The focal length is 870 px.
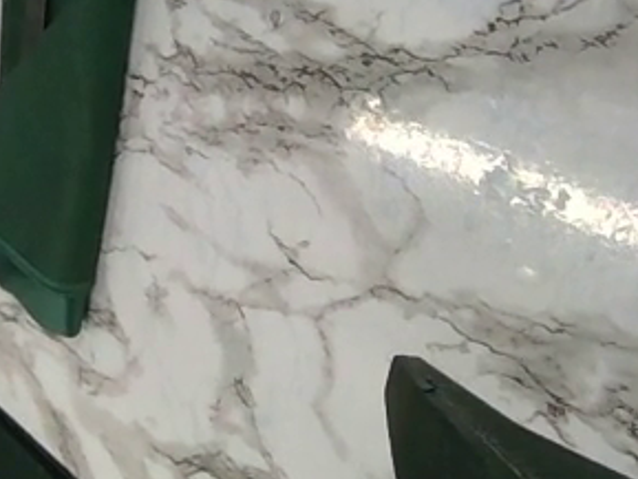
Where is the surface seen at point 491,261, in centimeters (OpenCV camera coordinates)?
(5.2, 0.7, 27.2)

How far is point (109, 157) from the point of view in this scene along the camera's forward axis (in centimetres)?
37.6

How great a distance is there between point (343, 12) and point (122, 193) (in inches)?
5.77

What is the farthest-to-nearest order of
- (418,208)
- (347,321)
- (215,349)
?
(215,349) > (347,321) > (418,208)

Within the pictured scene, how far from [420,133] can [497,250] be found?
0.143ft

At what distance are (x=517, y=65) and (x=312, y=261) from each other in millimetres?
105

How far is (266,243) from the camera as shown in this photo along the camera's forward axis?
0.332m

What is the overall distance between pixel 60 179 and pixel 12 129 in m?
0.041

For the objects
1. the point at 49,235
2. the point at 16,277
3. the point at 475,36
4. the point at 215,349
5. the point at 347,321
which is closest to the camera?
the point at 475,36

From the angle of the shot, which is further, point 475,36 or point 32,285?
point 32,285

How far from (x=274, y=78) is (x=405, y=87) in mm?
55

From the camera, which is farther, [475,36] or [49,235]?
[49,235]

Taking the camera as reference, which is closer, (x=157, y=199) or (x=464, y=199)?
(x=464, y=199)

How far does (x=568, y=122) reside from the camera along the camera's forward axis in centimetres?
24.7

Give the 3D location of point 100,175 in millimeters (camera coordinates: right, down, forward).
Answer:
(-97, -28, 378)

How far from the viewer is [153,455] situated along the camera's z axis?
1.359ft

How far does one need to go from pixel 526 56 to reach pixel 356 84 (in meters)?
0.060

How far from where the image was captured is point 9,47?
15.37 inches

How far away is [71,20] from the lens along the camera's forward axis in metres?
0.341

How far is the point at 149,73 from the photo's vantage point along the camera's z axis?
35.4cm

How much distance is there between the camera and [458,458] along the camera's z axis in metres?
0.109

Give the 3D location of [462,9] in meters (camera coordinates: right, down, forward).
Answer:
(0.041, -0.067, 0.260)

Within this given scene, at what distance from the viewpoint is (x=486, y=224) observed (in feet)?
0.886
